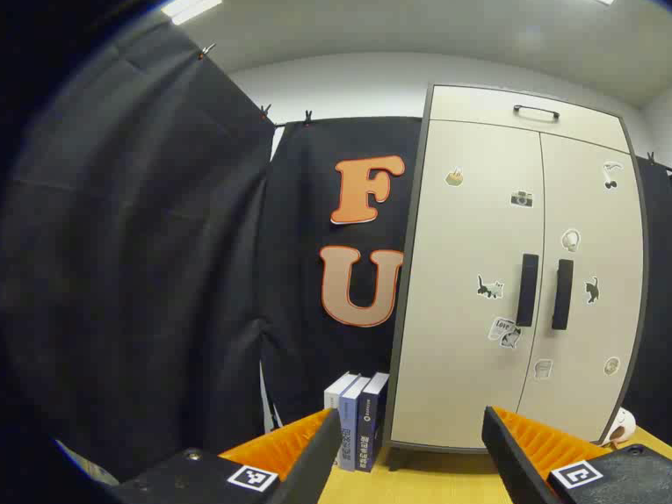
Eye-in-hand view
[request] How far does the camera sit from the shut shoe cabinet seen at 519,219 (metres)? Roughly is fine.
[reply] 0.45 metres.
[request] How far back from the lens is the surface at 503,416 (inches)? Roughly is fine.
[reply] 4 inches.
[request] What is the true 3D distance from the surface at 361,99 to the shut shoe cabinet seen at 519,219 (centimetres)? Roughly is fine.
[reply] 106 centimetres.
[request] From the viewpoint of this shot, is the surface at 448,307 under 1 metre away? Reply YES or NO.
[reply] YES.
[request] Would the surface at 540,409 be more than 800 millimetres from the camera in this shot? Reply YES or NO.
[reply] NO.
